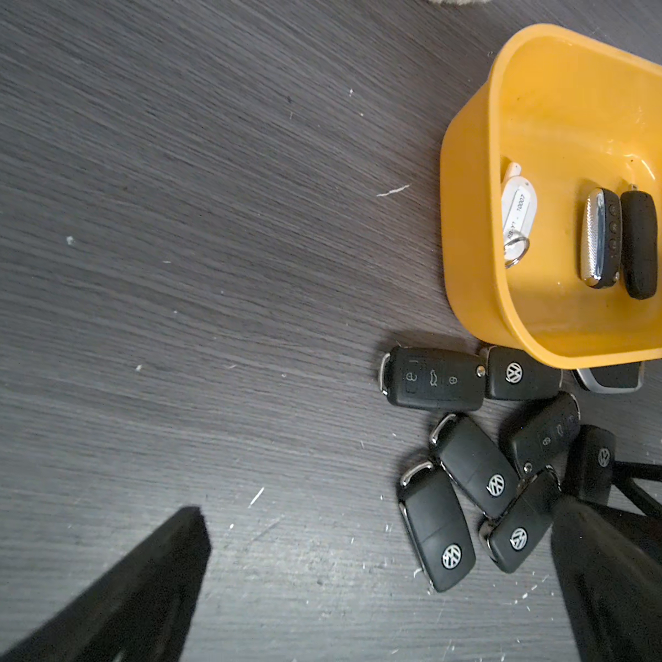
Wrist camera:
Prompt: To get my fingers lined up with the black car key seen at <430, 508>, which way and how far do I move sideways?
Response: 0.032 meters to the right.

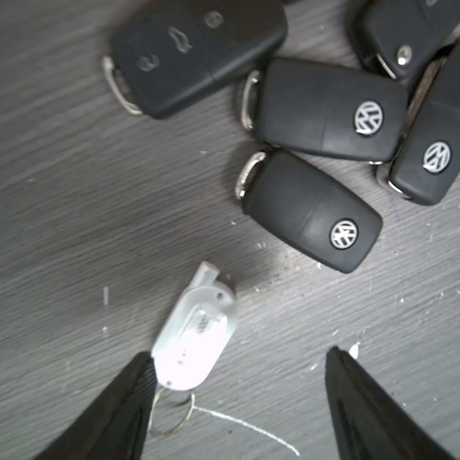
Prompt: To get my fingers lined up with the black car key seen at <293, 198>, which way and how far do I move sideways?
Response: 0.024 meters to the right.

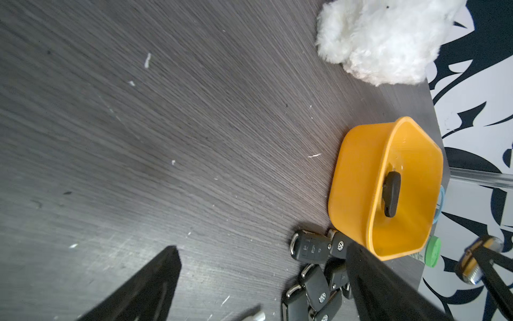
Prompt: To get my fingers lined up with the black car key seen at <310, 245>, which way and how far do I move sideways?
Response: 0.061 meters to the right.

